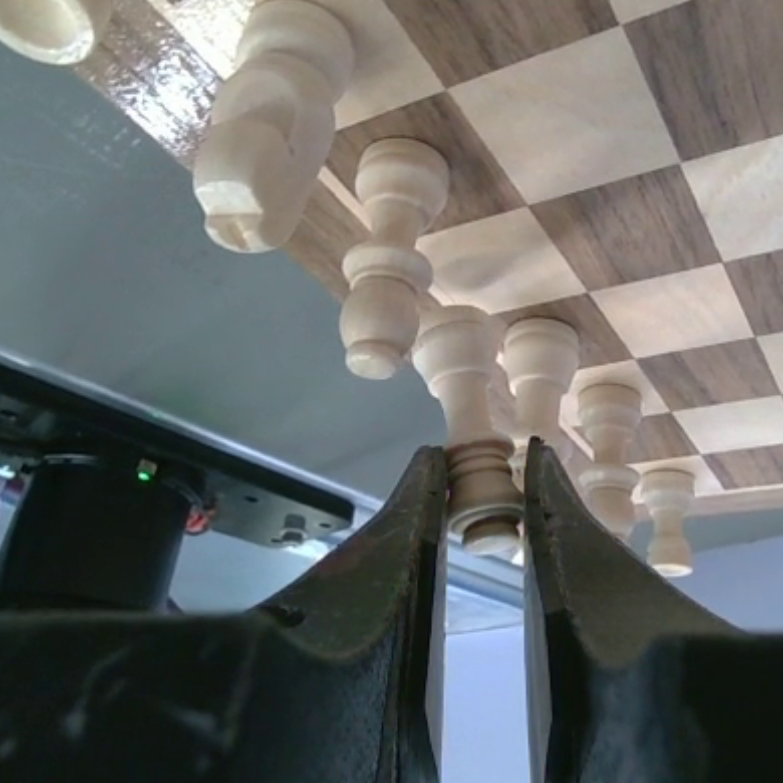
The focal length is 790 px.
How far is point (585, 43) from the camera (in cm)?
11.8
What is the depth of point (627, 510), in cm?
19.6
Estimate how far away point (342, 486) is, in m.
0.359
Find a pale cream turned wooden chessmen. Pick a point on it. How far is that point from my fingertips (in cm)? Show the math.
Where the fingertips would meet: at (492, 457), depth ≈ 14.9 cm
Pale cream turned wooden chessmen: at (402, 177), depth ≈ 13.5 cm
Forward = object depth - fingertip depth = 13.5 - 14.9 = -1.4 cm
Right of the fingertips ≈ -1.5 cm
Down from the fingertips ≈ -5.0 cm
Total distance = √(forward² + right² + down²) = √((-1.4)² + (-1.5)² + (-5.0)²) = 5.4 cm
